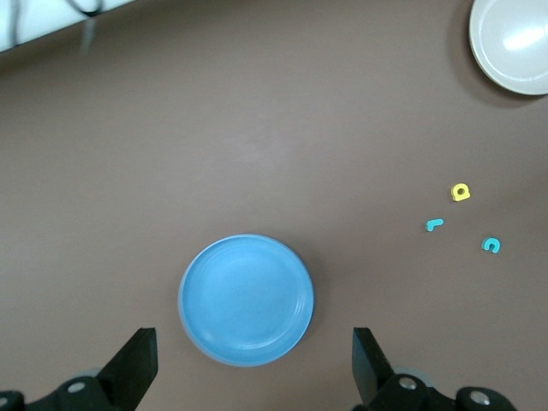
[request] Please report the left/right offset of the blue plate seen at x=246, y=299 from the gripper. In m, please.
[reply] Maybe 0.037 m to the left.
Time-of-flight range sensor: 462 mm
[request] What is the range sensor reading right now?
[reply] The range sensor reads 462 mm.
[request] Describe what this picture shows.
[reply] A gripper's two black fingers reach in over a plain brownish-grey surface holding a blue plate, part of a white dish and three small letter-like pieces, one yellow and two blue.
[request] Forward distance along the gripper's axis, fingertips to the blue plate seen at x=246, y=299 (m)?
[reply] Roughly 0.335 m.
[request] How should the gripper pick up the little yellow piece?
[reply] Close the fingers gently on its opposite sides, keeping them low to the surface.
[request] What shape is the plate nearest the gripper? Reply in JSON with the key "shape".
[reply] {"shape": "round"}
